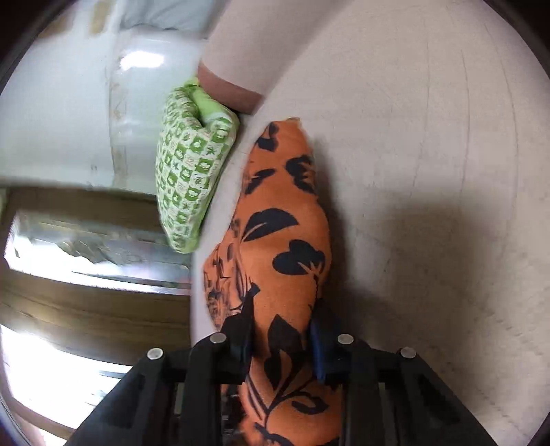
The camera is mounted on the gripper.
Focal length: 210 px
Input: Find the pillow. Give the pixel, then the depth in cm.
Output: (193, 171), 45 cm
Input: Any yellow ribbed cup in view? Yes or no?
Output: no
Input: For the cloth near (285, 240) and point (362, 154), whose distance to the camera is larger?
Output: point (362, 154)
